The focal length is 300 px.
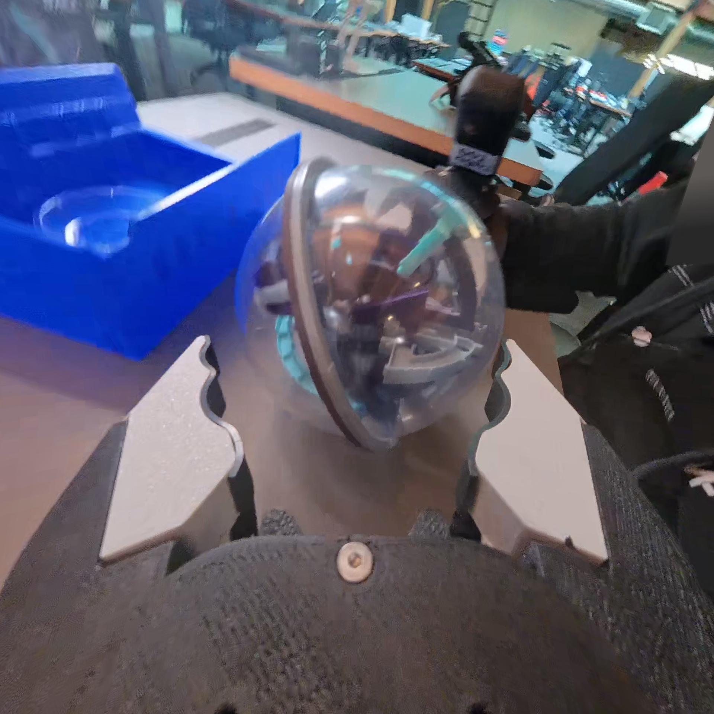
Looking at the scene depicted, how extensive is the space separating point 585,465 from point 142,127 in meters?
0.53

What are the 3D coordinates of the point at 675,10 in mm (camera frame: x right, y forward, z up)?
(4544, 4273, 4941)

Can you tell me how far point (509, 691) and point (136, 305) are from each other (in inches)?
9.21

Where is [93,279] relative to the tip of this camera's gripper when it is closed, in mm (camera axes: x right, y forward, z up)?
(-137, 4, 26)

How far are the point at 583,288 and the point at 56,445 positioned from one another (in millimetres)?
557

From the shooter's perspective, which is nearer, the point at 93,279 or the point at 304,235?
the point at 304,235

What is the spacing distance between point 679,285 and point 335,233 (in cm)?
33.5

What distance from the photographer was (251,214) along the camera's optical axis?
0.29 metres

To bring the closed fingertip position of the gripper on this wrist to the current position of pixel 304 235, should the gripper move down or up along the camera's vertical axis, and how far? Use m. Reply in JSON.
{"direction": "up", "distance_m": 0.029}

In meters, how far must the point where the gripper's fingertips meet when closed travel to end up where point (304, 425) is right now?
0.10

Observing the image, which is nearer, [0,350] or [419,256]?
[419,256]

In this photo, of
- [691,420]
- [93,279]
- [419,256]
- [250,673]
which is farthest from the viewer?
[691,420]

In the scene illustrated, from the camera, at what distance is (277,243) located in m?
0.12

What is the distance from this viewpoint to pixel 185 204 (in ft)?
0.64

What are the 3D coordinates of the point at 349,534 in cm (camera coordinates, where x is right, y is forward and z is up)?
(-0.5, 17.9, -10.6)

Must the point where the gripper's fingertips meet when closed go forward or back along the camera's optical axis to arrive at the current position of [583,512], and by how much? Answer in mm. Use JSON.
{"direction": "back", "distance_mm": 91}

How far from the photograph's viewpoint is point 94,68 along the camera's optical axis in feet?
0.99

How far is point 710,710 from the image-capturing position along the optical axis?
0.130 ft

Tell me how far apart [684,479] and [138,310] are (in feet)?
1.21

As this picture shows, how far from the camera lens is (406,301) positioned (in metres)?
0.12

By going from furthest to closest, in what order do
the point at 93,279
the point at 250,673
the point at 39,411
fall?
the point at 39,411
the point at 93,279
the point at 250,673

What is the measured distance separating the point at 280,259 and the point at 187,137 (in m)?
0.56

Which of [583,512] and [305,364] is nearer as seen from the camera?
[583,512]

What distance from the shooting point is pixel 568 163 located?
16.097 ft

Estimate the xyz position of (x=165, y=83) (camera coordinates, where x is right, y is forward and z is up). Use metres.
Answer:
(-0.403, 0.631, 0.577)

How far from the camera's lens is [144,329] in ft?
0.69

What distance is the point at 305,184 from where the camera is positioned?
0.12 meters
